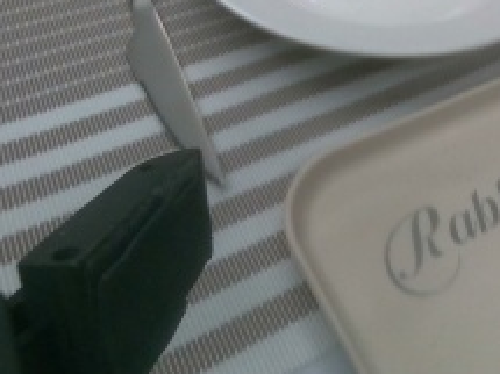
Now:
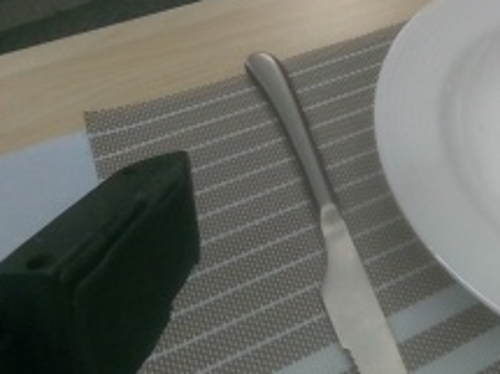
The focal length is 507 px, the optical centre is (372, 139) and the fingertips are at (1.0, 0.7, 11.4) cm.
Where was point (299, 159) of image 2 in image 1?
out of view
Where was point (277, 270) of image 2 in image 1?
[91, 40]
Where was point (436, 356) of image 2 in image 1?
[220, 89]
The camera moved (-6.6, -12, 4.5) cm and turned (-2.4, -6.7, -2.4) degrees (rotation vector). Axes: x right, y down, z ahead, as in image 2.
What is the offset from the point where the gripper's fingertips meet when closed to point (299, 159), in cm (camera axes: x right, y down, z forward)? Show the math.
Match in image 1: out of view, so can't triangulate
Depth by eye ≈ 24.4 cm
Right of the camera = (x - centre x) * depth / focal length = (299 - 372) * 24.4 / 507 = -3.5 cm
Down from the camera = (y - centre y) * depth / focal length = (159 - 139) * 24.4 / 507 = 1.0 cm
From the fingertips = (right, down, depth) - fingertips = (-3.5, 1.0, 24.4) - (1.0, 0.7, 11.4) = (-4.5, 0.3, 13.0) cm
Between the fingers? no
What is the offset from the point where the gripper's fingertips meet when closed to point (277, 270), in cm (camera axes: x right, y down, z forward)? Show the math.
Match in image 1: (91, 40)
Lens distortion: small
With the camera's turn undone = (91, 40) rotated by (2.4, 6.7, 2.4) degrees = (166, 14)
Disparity in y = 14 - 270 = -256 px
Pixels from centre = 14 - 139 = -125 px
Depth = (focal length * move down - pixels from centre * move ahead) / disparity = (507 * (-12) - (-125) * 4.5) / (-256) = (-6084 - (-562.5)) / (-256) = -5521.5 / (-256) = 21.6 cm
Right of the camera = (x - centre x) * depth / focal length = (277 - 372) * 21.6 / 507 = -4.0 cm
Down from the camera = (y - centre y) * depth / focal length = (270 - 139) * 21.6 / 507 = 5.6 cm
From the fingertips = (right, down, depth) - fingertips = (-4.0, 5.6, 21.6) - (1.0, 0.7, 11.4) = (-5.0, 4.9, 10.2) cm
Between the fingers? no
